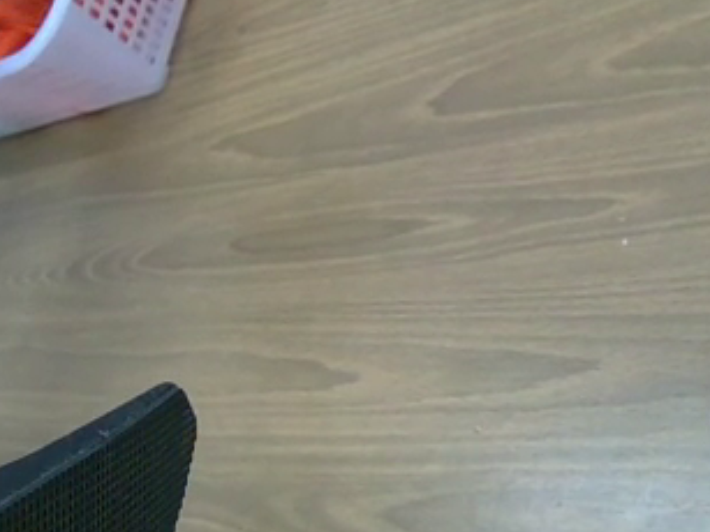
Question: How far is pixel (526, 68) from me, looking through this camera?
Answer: about 44.9 centimetres

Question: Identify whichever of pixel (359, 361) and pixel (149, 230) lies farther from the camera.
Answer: pixel (149, 230)

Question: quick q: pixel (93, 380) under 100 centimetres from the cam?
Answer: yes

